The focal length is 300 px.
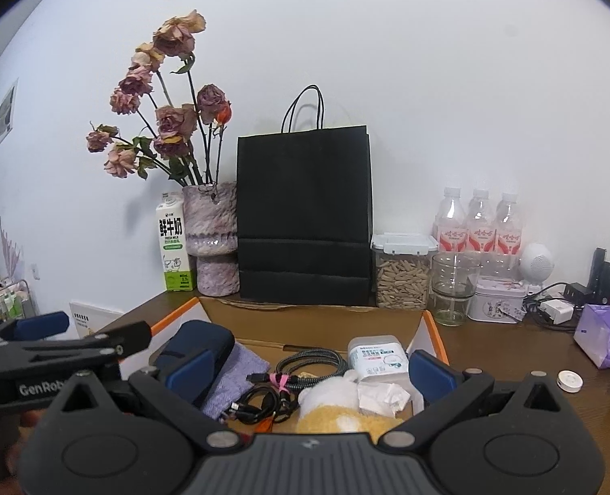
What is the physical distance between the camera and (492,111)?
483 millimetres

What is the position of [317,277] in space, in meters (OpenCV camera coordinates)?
(0.023, 0.054, 0.544)

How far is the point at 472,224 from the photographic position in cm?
51.3

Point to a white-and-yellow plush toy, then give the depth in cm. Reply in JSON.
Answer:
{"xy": [340, 409], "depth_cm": 21.1}

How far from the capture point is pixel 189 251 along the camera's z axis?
0.61 m

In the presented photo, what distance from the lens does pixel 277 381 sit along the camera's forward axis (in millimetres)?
306

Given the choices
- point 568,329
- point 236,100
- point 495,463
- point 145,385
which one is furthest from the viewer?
point 236,100

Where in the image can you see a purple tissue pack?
[606,335]

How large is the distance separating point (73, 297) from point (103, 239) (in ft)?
1.37

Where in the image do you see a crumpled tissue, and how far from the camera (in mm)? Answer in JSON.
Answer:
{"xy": [382, 395], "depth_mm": 244}

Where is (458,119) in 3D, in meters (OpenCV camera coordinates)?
(0.305, -0.267, 0.512)

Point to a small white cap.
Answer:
(568, 379)

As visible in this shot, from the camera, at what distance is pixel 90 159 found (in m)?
0.82

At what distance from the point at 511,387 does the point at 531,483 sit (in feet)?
0.15

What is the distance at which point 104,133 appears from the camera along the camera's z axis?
21.21 inches

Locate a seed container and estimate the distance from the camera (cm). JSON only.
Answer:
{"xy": [402, 271], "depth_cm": 50.4}

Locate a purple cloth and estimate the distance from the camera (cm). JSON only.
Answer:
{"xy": [239, 372], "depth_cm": 32.0}

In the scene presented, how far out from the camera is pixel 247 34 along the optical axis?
0.59m

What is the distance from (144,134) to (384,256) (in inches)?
28.36

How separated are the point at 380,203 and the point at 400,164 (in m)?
0.09

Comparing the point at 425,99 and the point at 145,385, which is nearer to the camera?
the point at 145,385

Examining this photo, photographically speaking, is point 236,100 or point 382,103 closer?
point 382,103

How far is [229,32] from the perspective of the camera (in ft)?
1.95
